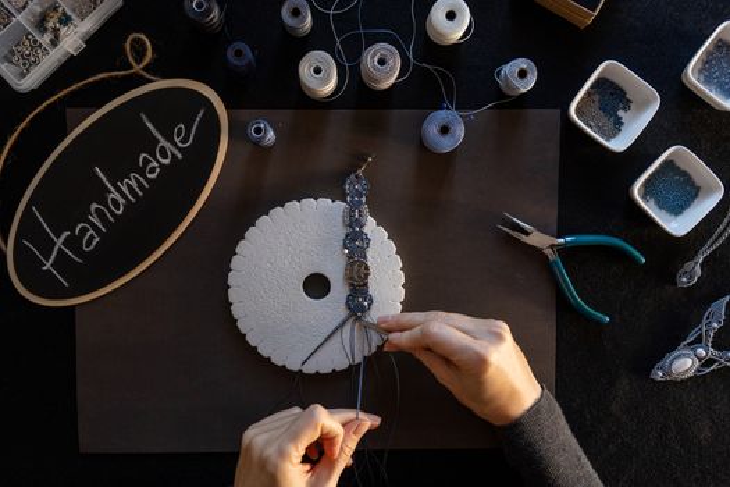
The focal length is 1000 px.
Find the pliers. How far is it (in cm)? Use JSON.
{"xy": [558, 265], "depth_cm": 85.4}
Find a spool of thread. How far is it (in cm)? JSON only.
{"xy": [317, 74], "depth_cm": 83.7}
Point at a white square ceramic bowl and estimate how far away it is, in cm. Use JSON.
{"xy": [697, 206], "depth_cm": 85.8}
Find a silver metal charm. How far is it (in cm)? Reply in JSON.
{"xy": [695, 349], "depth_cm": 86.0}
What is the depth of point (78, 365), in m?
0.869
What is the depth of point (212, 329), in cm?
86.3
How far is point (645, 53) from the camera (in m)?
0.876
